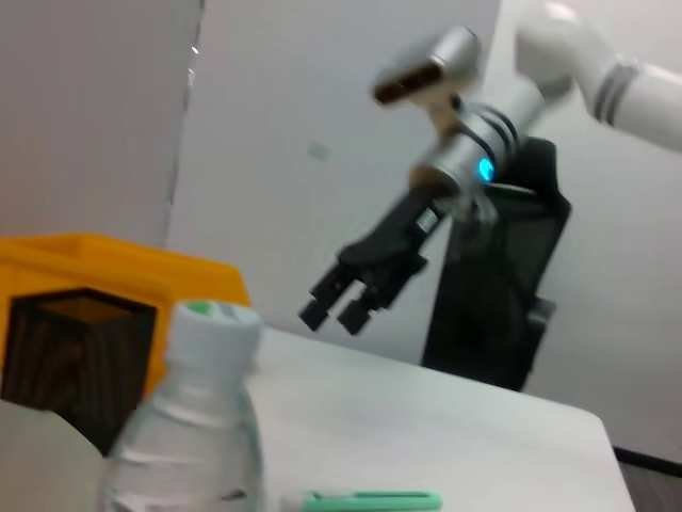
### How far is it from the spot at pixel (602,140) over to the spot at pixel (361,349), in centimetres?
179.4 cm.

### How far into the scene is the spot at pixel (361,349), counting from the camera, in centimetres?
91.7 cm.

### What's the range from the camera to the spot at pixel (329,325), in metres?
0.920 m.

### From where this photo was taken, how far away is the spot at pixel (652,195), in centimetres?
235.5 cm.

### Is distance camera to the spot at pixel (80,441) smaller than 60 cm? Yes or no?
Yes.

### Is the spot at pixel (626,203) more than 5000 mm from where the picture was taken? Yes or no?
No.

